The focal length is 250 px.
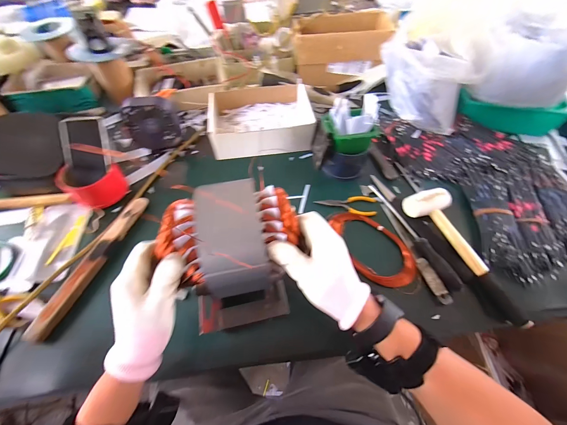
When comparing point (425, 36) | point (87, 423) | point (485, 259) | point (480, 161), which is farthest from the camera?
point (425, 36)

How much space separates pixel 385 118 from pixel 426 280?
414 mm

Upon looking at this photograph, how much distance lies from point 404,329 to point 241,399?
472 mm

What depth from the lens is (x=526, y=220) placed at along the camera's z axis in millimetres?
464

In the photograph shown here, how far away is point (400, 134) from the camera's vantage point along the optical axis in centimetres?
61.1

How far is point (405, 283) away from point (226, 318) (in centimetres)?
30.1

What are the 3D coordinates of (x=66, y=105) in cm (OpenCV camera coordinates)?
(-58.9, -29.0, 67.9)

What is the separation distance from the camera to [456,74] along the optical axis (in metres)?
0.520

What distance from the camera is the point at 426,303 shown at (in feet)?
1.359

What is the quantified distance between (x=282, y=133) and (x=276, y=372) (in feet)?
2.936

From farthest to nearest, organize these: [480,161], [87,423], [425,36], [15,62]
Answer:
[15,62] → [425,36] → [480,161] → [87,423]

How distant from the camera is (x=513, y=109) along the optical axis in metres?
0.624

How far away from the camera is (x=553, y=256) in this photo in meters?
0.429

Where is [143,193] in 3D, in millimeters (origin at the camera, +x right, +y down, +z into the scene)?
(-308, -42, 553)

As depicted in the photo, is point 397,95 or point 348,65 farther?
point 348,65

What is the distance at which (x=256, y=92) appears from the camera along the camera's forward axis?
2.218ft

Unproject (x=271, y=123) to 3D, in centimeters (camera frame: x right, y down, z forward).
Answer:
(-3.0, -22.4, 63.0)

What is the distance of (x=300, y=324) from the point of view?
1.283ft

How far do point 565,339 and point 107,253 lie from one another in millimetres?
1190

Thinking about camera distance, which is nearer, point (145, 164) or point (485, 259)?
point (485, 259)

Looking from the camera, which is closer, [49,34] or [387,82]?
[387,82]

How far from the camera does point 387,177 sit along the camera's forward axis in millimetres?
560

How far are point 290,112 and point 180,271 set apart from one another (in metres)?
0.522
